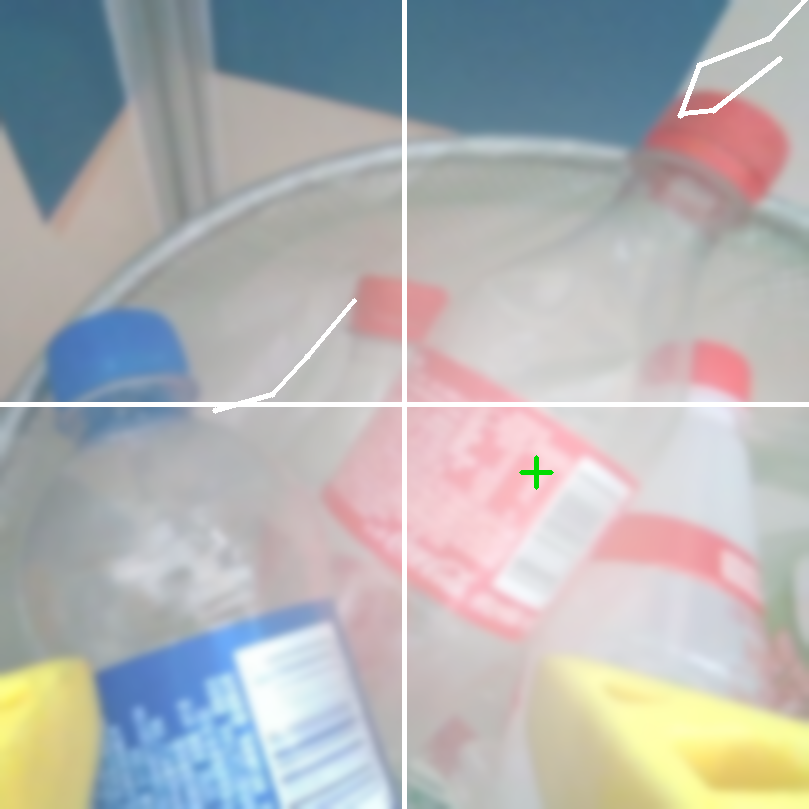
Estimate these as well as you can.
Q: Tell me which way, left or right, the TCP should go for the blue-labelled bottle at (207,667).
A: left
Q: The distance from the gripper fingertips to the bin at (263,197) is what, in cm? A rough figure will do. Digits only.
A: 14
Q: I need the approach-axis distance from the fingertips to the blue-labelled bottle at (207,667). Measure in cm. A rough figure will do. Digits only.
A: 2
